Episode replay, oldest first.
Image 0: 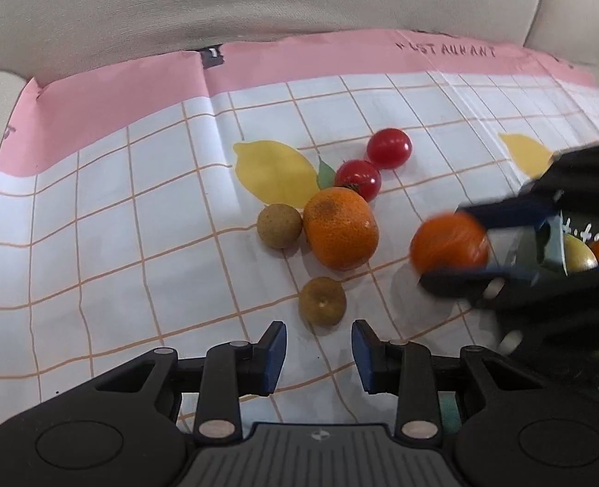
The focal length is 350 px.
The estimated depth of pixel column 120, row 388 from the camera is 76 mm.
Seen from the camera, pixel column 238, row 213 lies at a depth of 212 mm.
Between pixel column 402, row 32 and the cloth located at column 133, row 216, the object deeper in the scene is pixel column 402, row 32.
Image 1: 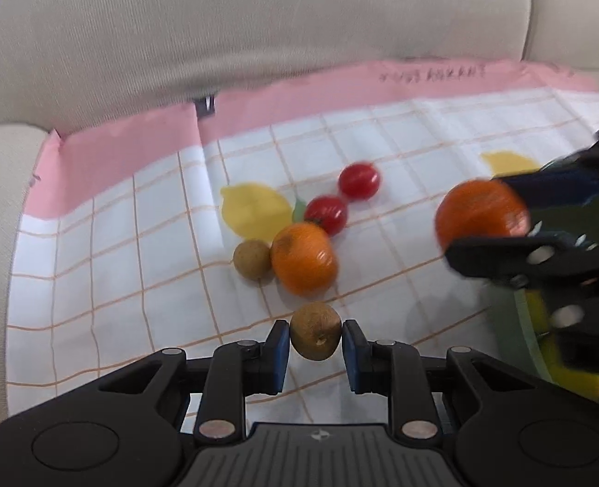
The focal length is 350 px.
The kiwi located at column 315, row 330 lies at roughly 144 mm from the camera.
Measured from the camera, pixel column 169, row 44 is 317 mm away.
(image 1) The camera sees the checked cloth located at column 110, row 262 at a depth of 249 mm.
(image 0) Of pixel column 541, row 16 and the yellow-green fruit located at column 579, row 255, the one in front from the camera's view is the yellow-green fruit located at column 579, row 255.
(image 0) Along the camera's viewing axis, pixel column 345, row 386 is 178 mm out.
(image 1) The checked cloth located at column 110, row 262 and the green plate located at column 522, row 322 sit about 289 mm from each other.
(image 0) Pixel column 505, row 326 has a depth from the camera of 110 mm.
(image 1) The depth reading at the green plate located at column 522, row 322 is 154 mm.
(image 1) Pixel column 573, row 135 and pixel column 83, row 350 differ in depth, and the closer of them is pixel column 83, row 350.
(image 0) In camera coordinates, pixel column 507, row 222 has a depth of 152 mm.
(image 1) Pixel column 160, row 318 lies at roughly 221 mm from the camera.
